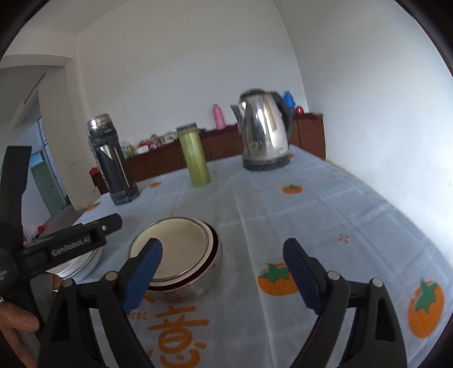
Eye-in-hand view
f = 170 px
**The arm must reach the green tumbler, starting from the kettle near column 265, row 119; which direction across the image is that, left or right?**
Left

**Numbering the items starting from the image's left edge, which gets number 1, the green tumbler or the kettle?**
The green tumbler

